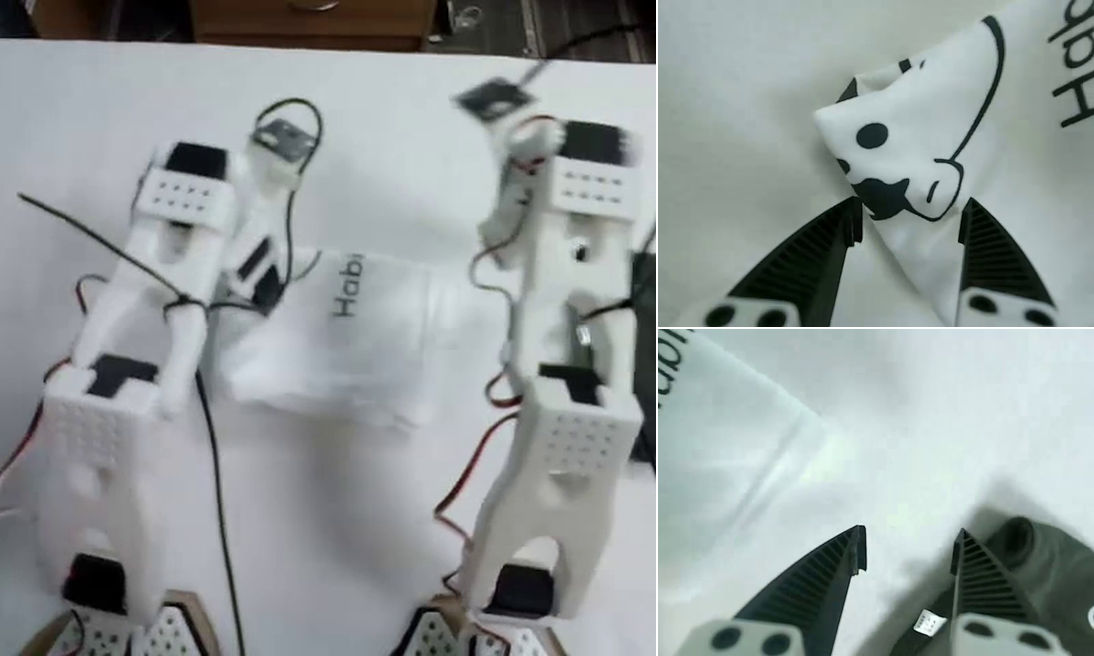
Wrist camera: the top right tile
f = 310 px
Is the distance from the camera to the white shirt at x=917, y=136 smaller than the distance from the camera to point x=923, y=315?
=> yep
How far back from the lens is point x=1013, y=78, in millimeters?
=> 134 mm
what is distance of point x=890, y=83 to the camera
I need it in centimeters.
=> 13.8 cm
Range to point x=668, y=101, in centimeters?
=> 14.3 cm
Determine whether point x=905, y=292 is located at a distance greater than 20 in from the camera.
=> nope
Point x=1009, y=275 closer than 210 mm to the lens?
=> yep
